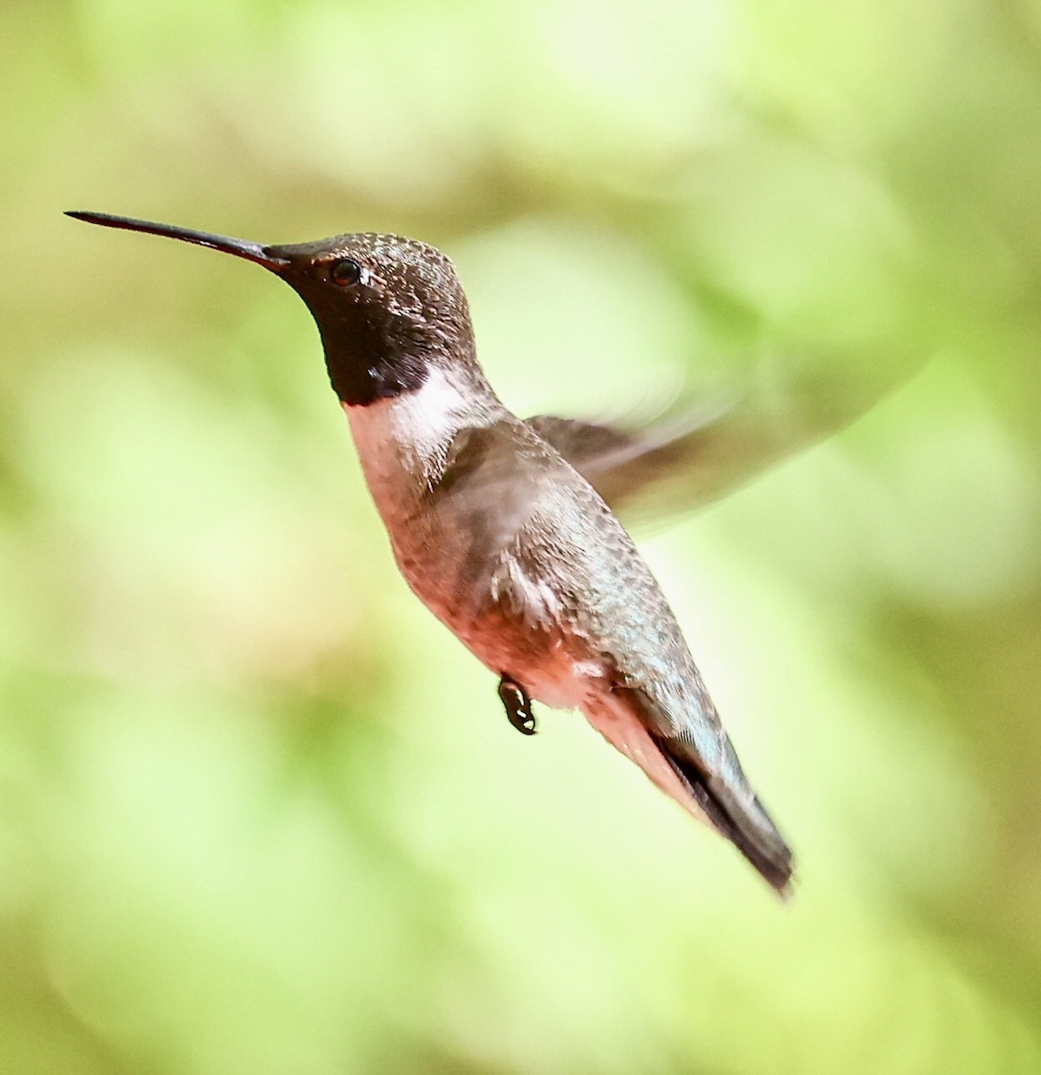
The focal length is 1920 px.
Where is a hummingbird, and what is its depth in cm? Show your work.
Pixel: (514, 518)
Edge pixels: (127, 217), (788, 883)
Size in pixels = √((788 - 127)² + (883 - 217)²) = 938 px
True size ≈ 8.0 cm
Distance from the camera = focal length × true size / size in pixels = 1920 × 8.0 / 938 = 16.4 cm
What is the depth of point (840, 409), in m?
0.173
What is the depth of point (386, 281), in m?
0.160
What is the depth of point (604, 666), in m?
0.172
